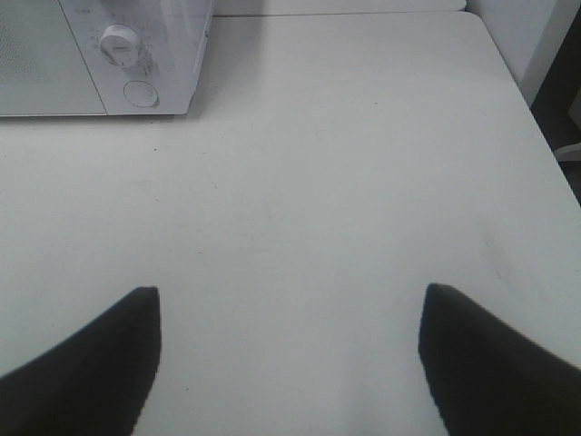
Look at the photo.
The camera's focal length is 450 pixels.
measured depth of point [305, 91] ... 0.568 m.
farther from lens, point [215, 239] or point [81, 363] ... Point [215, 239].
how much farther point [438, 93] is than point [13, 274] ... 0.149 m.
